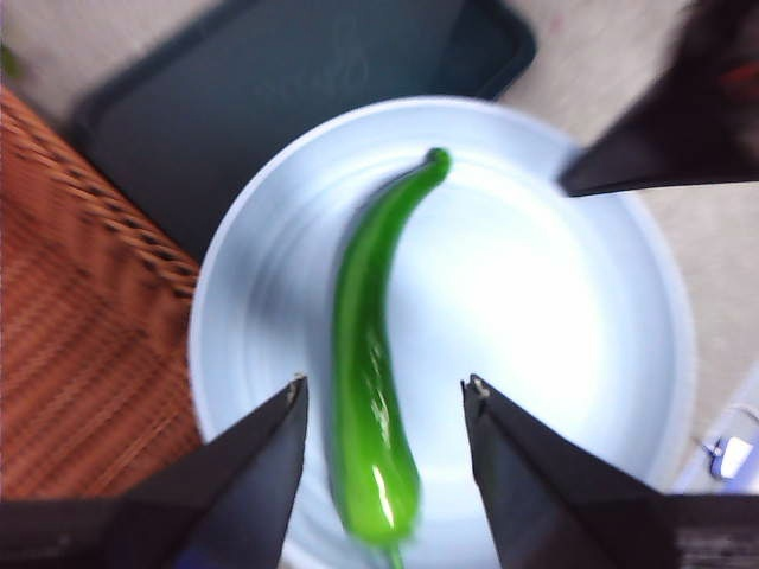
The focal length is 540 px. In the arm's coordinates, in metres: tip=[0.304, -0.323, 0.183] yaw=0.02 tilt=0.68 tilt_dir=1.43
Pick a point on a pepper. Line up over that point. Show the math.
Pepper: pixel (374, 379)
Going straight down, the gripper lands at: (362, 418)
Offset right in the picture ≈ 0.004 m
Offset up in the picture ≈ 0.015 m
Picture right, in the arm's axes = (cos(yaw), sin(yaw)) = (cos(0.02), sin(0.02)) = (1.000, 0.020)
Picture up, in the arm's axes = (-sin(yaw), cos(yaw)) = (-0.020, 1.000)
Move = offset right · picture right + offset up · picture up = 0.004 · (1.000, 0.020) + 0.015 · (-0.020, 1.000) = (0.004, 0.015) m
Target = tip + move = (0.304, -0.323) + (0.004, 0.015) = (0.308, -0.308) m
Length of the move = √(0.004² + 0.015²) = 0.016 m
Lined up to begin with (within 0.02 m)? 0.016 < 0.02, so yes
